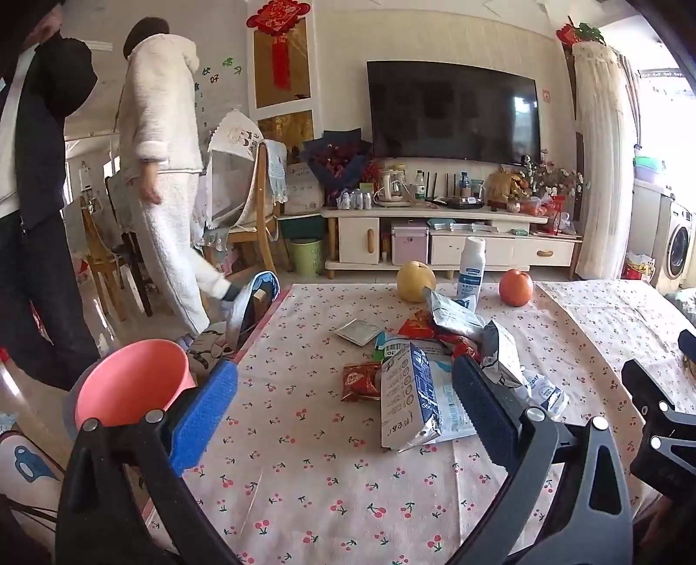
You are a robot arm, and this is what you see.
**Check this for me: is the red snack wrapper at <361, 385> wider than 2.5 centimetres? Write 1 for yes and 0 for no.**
1

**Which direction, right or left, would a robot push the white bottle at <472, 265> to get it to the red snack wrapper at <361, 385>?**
Left

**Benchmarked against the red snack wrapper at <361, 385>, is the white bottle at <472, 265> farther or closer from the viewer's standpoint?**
Farther

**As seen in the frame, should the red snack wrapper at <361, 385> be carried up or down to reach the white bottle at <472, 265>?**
Up

